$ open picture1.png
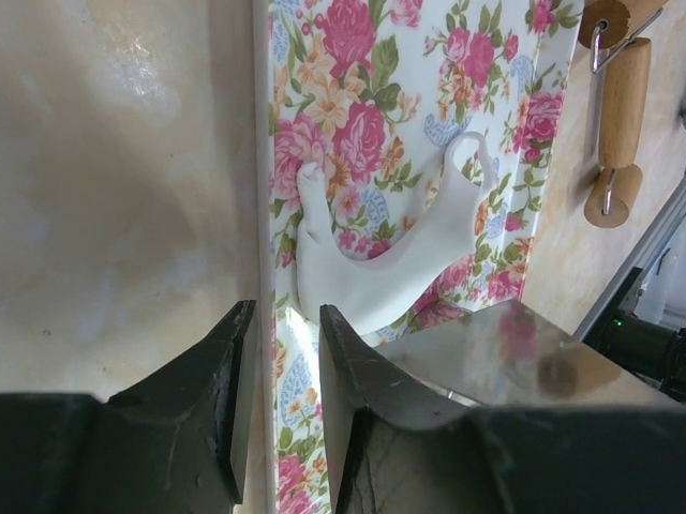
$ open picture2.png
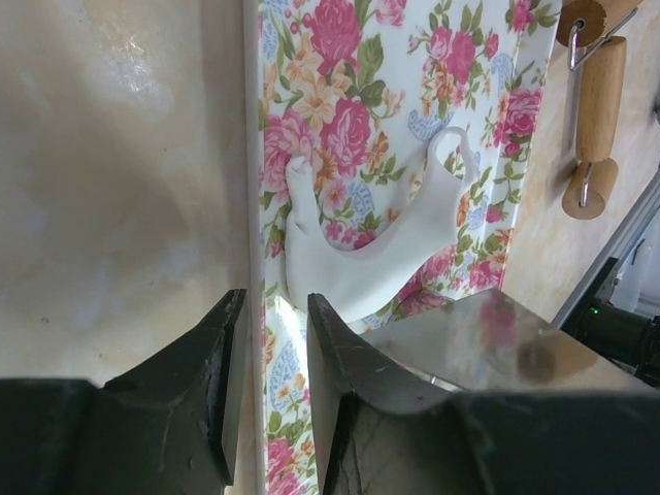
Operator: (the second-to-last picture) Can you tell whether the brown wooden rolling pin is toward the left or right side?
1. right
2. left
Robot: 1
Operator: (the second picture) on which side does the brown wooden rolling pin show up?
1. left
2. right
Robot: 2
